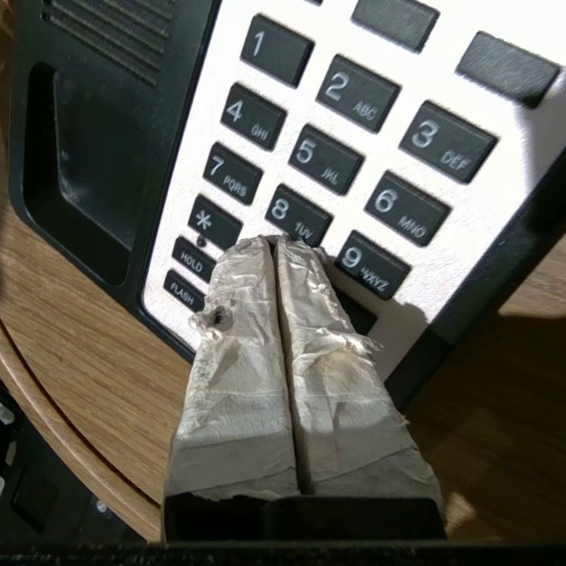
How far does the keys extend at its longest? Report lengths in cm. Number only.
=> 1.5
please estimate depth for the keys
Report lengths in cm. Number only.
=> 10.8
